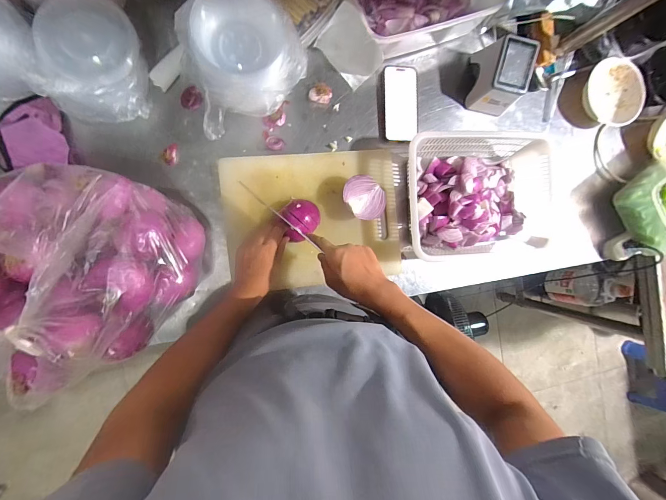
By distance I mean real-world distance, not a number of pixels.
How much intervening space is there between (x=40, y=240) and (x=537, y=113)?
970 millimetres

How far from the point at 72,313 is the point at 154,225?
16.0 centimetres

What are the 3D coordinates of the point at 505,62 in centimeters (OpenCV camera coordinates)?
(33.2, -36.2, 61.1)

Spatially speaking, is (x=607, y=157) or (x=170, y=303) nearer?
(x=170, y=303)

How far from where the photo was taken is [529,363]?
5.436 ft

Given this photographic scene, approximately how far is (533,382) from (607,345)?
0.45m

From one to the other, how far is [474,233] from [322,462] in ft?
2.00

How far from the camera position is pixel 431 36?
2.147ft

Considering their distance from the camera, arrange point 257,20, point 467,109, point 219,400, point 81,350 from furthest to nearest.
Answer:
point 467,109, point 257,20, point 81,350, point 219,400

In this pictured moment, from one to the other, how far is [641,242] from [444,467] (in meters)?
0.83

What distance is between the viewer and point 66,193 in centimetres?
44.7

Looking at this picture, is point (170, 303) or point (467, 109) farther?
point (467, 109)

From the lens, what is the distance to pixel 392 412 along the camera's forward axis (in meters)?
0.26

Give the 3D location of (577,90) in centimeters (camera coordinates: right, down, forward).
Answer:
(55.2, -35.9, 71.3)

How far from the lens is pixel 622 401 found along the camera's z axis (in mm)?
1738

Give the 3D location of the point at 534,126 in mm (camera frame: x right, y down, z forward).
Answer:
(476, -291, 748)

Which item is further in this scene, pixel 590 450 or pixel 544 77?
pixel 544 77

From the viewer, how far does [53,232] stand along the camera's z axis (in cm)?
42.4

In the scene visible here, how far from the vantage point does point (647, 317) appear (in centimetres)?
93.5

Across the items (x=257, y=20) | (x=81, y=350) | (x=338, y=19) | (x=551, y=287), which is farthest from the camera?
(x=551, y=287)

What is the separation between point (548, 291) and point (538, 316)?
0.32 metres

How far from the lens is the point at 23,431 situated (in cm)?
120.8

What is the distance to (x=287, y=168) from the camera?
65.0cm
